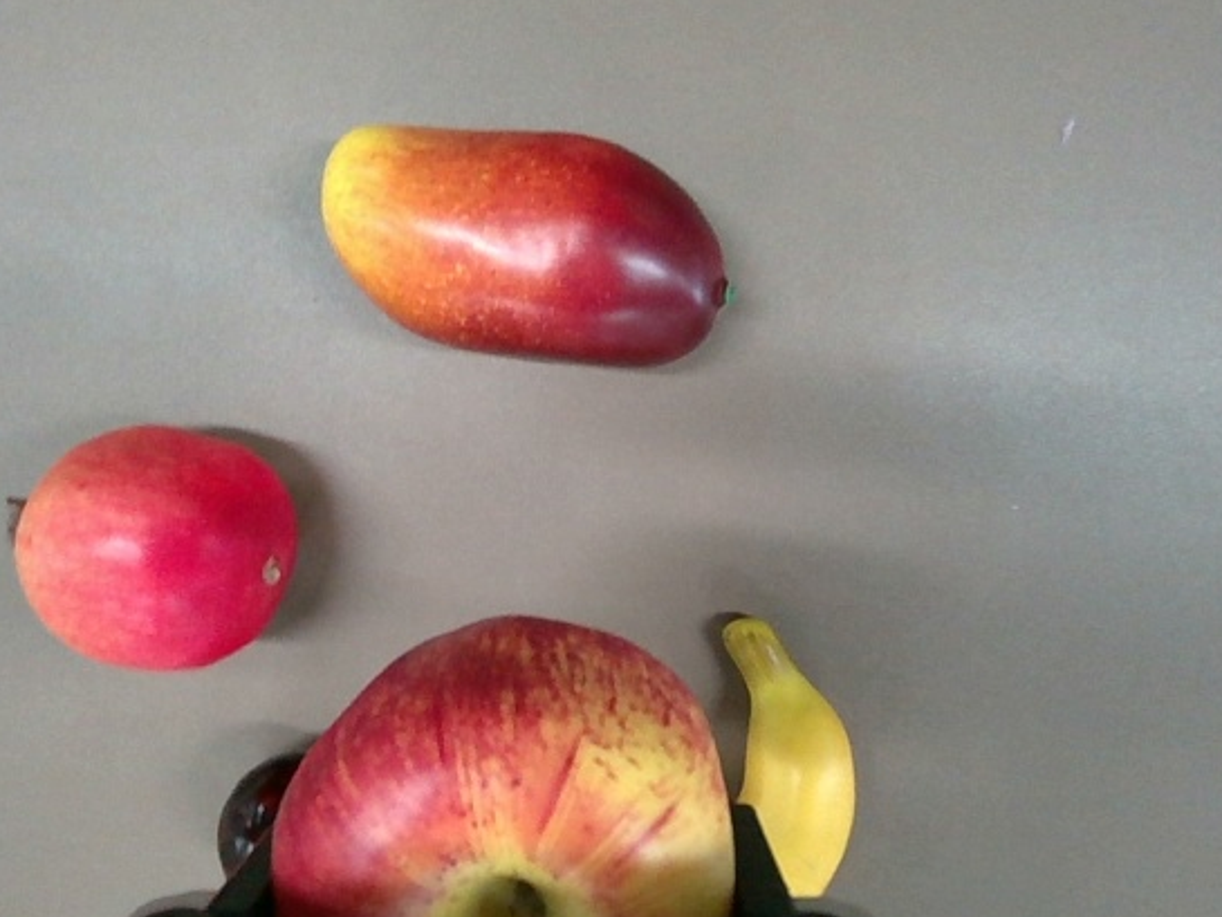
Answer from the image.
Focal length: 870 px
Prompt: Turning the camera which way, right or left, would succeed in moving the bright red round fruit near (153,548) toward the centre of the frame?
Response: left

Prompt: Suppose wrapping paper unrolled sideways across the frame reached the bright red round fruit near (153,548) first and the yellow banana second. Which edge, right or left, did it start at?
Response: left

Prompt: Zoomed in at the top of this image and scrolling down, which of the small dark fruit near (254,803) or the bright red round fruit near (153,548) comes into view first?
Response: the bright red round fruit

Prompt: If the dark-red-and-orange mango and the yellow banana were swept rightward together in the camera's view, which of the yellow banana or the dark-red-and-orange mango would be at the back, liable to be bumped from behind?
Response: the dark-red-and-orange mango

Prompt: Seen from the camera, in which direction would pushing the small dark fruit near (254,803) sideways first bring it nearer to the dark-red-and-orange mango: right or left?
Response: right

